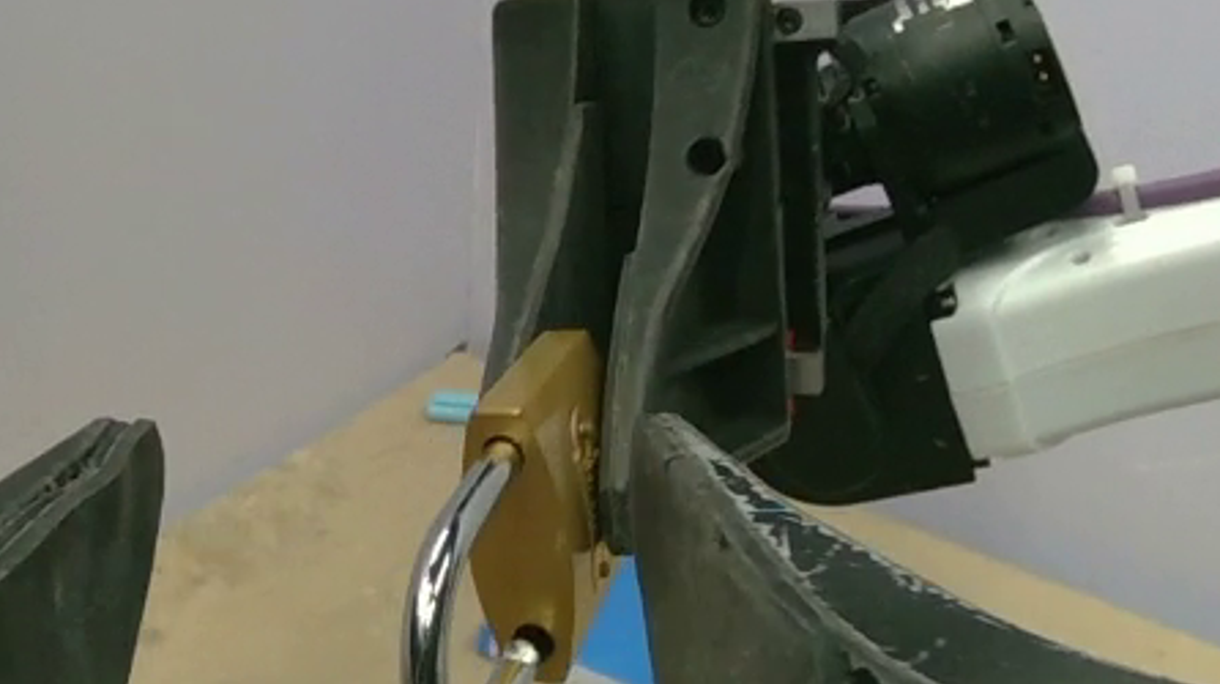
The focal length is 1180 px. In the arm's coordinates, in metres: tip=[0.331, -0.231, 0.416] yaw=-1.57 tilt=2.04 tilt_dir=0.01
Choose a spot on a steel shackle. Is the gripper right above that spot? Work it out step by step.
Steel shackle: at (425, 633)
Where the gripper would land: (391, 631)
Error right in the image: about 0.005 m
Error up in the image: about -0.001 m
Image right, in the arm's axes = (cos(yaw), sin(yaw)) = (cos(-1.57), sin(-1.57)) = (0.001, -1.000)
Image up, in the arm's axes = (-sin(yaw), cos(yaw)) = (1.000, 0.001)
Move = error right * image right + error up * image up = 0.005 * (0.001, -1.000) + (-0.001) * (1.000, 0.001) = (-0.001, -0.005) m
New position = tip + move = (0.331, -0.231) + (-0.001, -0.005) = (0.330, -0.236) m
Distance to move = sqrt((-0.001)^2 + (-0.005)^2) = 0.005 m
Lined up (within 0.02 m)? 0.005 < 0.02, so yes
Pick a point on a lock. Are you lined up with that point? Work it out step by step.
Lock: at (545, 471)
Where the gripper would land: (391, 631)
Error right in the image: about 0.023 m
Error up in the image: about 0.031 m
Image right, in the arm's axes = (cos(yaw), sin(yaw)) = (cos(-1.57), sin(-1.57)) = (0.001, -1.000)
Image up, in the arm's axes = (-sin(yaw), cos(yaw)) = (1.000, 0.001)
Move = error right * image right + error up * image up = 0.023 * (0.001, -1.000) + 0.031 * (1.000, 0.001) = (0.031, -0.023) m
New position = tip + move = (0.331, -0.231) + (0.031, -0.023) = (0.362, -0.254) m
Distance to move = sqrt(0.031^2 + (-0.023)^2) = 0.039 m
Lined up (within 0.02 m)? 0.039 >= 0.02, so no
